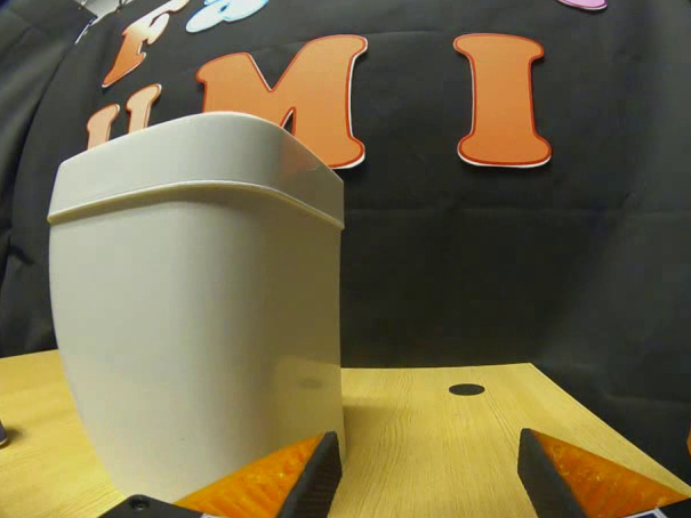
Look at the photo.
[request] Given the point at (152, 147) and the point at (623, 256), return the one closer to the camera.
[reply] the point at (152, 147)
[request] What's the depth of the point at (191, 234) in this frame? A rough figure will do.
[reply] The point at (191, 234) sits about 17 centimeters away.
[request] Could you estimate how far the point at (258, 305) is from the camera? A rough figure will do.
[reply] It's 19 centimeters away.
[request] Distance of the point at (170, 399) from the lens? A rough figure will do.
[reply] Roughly 17 centimeters from the viewpoint.
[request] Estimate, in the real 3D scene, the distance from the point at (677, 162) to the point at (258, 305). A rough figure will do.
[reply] I'd say 67 centimeters.
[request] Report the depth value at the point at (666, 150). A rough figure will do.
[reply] The point at (666, 150) sits about 42 centimeters away.
